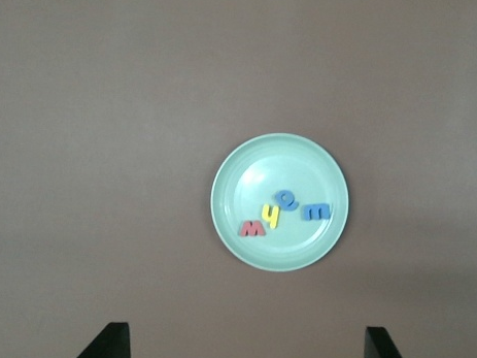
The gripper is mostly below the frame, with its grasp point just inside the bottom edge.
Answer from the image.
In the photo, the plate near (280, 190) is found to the right of the gripper.
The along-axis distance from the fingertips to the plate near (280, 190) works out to 17 in.
